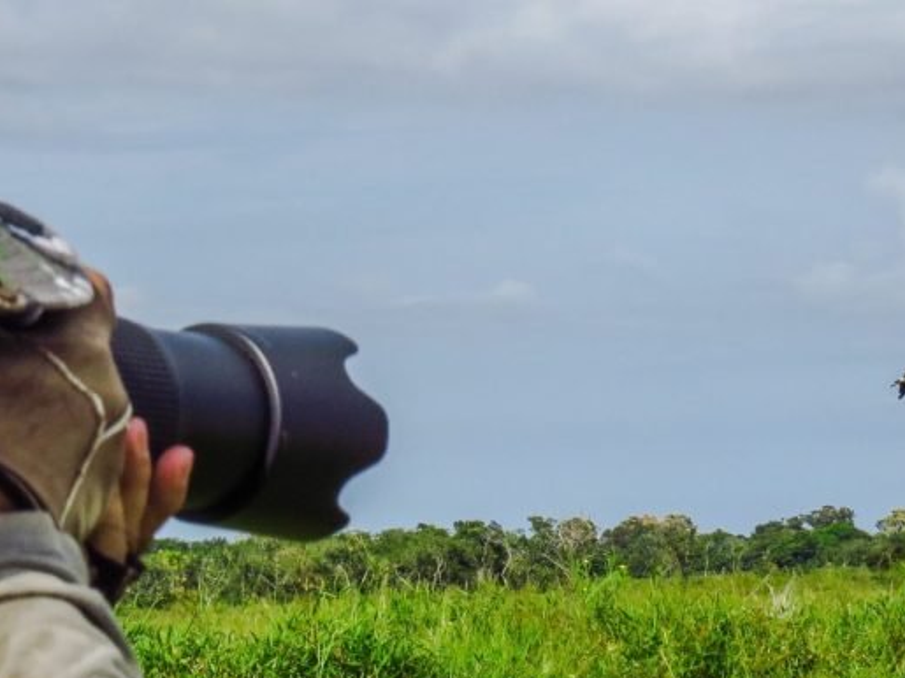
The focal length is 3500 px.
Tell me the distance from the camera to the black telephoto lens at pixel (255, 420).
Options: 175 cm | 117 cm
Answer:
175 cm
